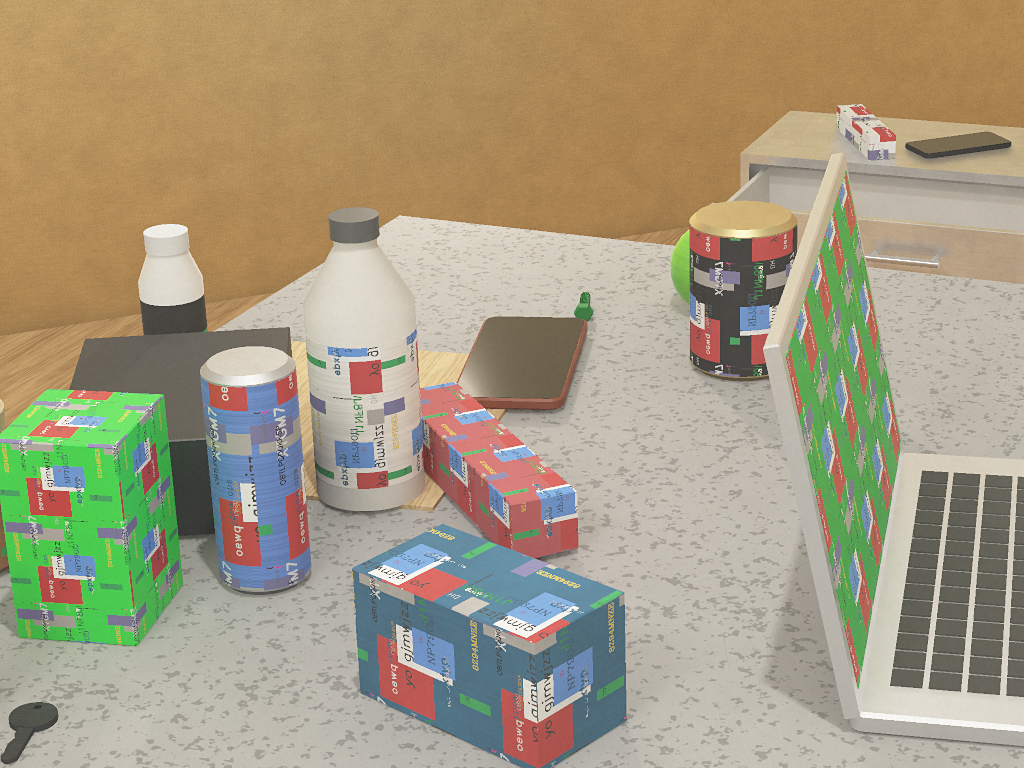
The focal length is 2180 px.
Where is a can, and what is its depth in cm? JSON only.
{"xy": [737, 284], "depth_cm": 148.1}
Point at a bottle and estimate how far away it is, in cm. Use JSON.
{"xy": [363, 372], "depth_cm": 129.7}
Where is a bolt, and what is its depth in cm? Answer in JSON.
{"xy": [584, 307], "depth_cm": 162.7}
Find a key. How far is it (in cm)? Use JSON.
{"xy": [27, 726], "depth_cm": 110.6}
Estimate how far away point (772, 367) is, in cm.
101.6
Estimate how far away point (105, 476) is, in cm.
115.1
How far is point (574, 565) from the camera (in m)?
1.26
